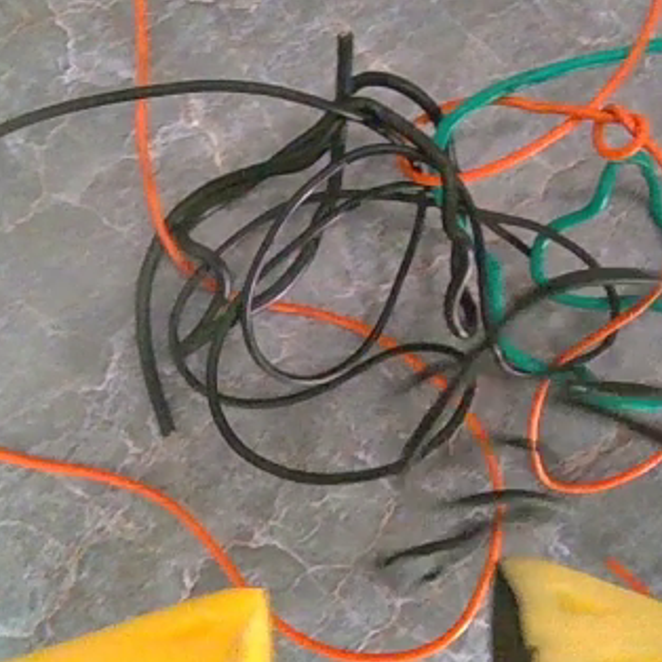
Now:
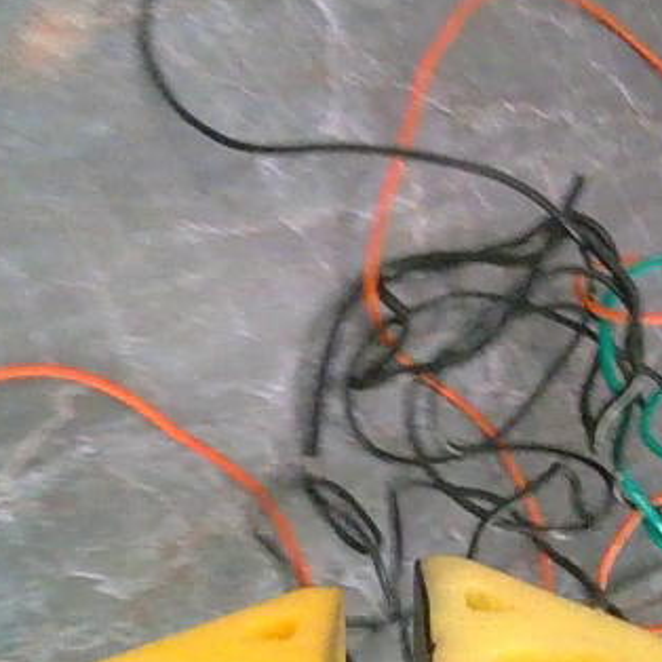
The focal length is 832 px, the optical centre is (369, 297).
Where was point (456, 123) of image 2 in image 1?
[220, 10]
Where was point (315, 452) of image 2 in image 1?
[174, 426]
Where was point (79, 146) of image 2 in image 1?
out of view
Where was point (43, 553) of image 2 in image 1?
out of view
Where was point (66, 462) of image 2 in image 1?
out of view
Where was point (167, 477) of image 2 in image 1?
[25, 505]
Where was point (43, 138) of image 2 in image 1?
out of view
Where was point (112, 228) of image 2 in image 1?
out of view
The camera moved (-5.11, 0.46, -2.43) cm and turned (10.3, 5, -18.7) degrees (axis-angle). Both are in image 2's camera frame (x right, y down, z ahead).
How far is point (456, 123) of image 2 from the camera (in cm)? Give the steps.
Match in image 1: (220, 10)
Lens distortion: small
With the camera's turn undone = (220, 10) rotated by (-10.3, -5, 18.7) degrees = (228, 122)
Disparity in x = 228 - 456 = -228 px
Pixels from centre = 228 - 369 = -141 px
Depth = (focal length * move right - pixels from centre * move ahead) / disparity = (832 * (-5.11) - (-141) * (-2.43)) / (-228) = (-4251.52 - 342.63) / (-228) = -4594.15 / (-228) = 20.1 cm
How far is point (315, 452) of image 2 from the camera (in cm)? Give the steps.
Match in image 1: (174, 426)
Lens distortion: small
With the camera's turn undone = (174, 426) rotated by (-10.3, -5, 18.7) degrees = (29, 500)
Disparity in x = 29 - 315 = -286 px
Pixels from centre = 29 - 369 = -340 px
Depth = (focal length * move right - pixels from centre * move ahead) / disparity = (832 * (-5.11) - (-340) * (-2.43)) / (-286) = (-4251.52 - 826.2) / (-286) = -5077.72 / (-286) = 17.8 cm
